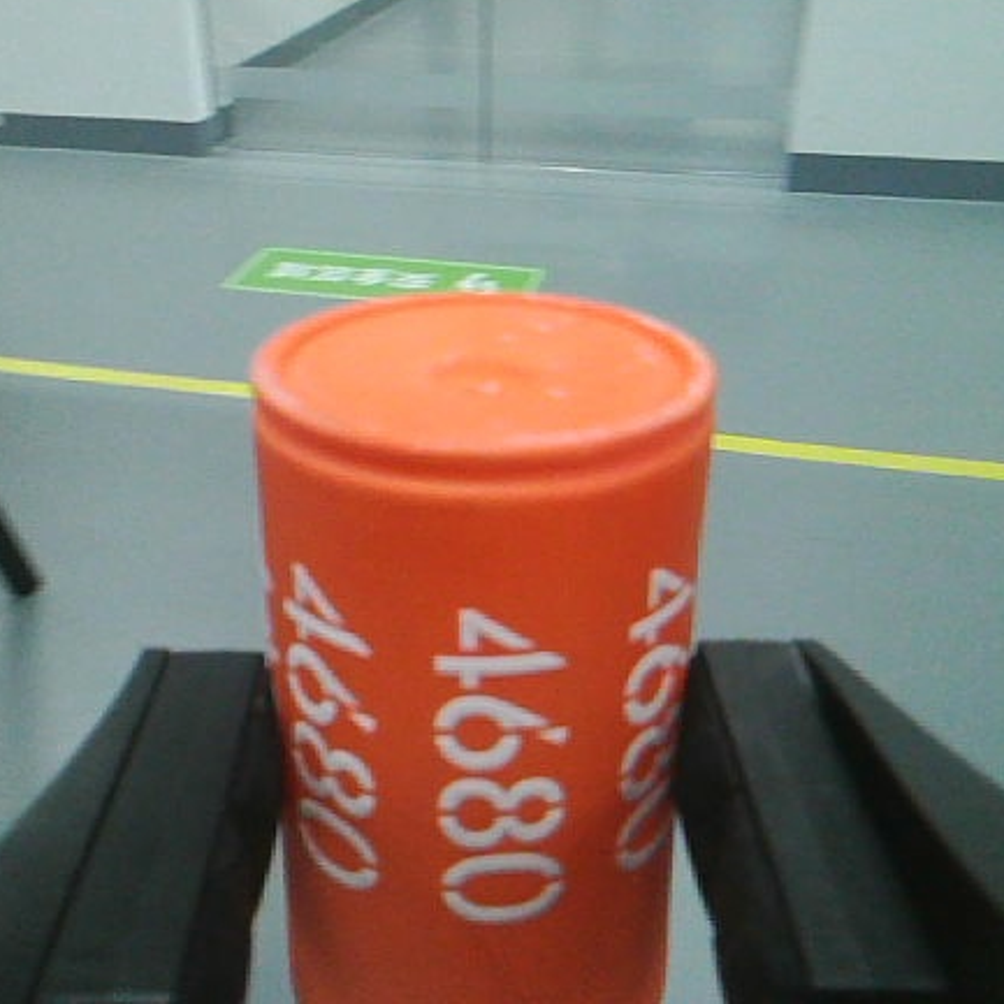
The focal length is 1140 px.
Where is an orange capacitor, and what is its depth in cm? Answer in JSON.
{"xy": [483, 464], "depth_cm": 8.9}
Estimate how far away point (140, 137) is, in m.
3.73
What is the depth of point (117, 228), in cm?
337.0
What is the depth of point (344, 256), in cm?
306.5
